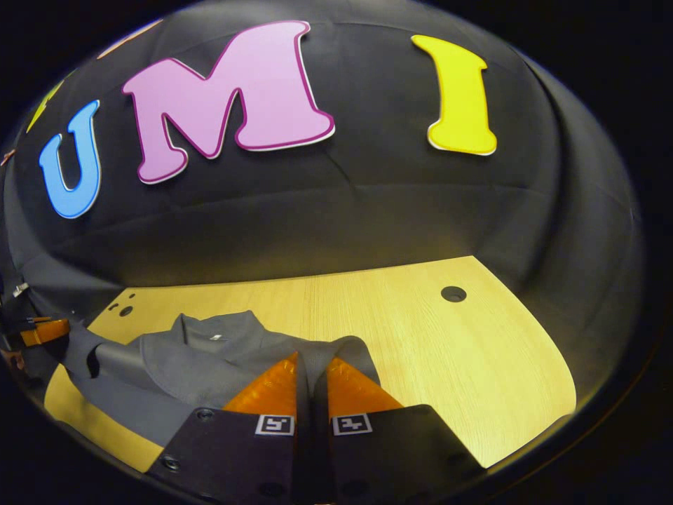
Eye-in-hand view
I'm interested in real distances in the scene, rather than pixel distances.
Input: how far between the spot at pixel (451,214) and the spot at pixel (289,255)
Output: 34.1cm.
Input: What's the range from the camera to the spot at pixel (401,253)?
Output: 46.7cm.
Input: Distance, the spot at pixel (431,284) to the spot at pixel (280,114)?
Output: 43.6cm.
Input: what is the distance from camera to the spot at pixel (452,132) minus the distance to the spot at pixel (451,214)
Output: -11.7cm.
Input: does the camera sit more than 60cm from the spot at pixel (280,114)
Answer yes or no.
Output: No.
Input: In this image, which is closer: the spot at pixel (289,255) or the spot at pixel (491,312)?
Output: The spot at pixel (491,312).
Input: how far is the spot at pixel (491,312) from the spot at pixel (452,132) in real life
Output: 35.7cm.
